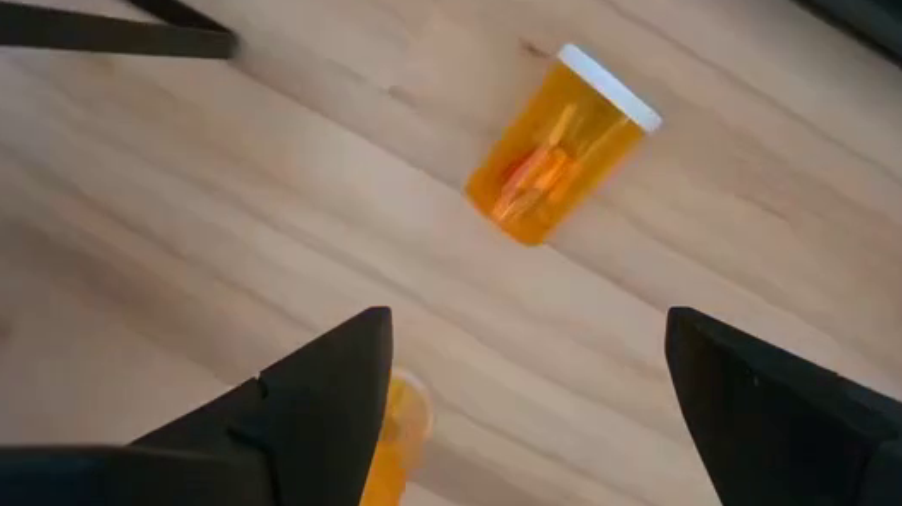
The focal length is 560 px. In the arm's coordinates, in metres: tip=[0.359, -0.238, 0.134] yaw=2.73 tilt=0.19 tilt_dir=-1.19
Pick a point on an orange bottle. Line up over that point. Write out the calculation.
Orange bottle: pixel (551, 152)
Going straight down, the gripper lands at: (548, 214)
Error right in the image ≈ -0.001 m
Error up in the image ≈ 0.024 m
Image right, in the arm's axes = (cos(yaw), sin(yaw)) = (cos(2.73), sin(2.73)) = (-0.916, 0.400)
Image up, in the arm's axes = (-sin(yaw), cos(yaw)) = (-0.400, -0.916)
Move = error right * image right + error up * image up = -0.001 * (-0.916, 0.400) + 0.024 * (-0.400, -0.916) = (-0.009, -0.022) m
Target = tip + move = (0.359, -0.238) + (-0.009, -0.022) = (0.350, -0.260) m
Distance to move = sqrt((-0.009)^2 + (-0.022)^2) = 0.024 m
Lined up already (within 0.02 m)? 0.024 >= 0.02, so no
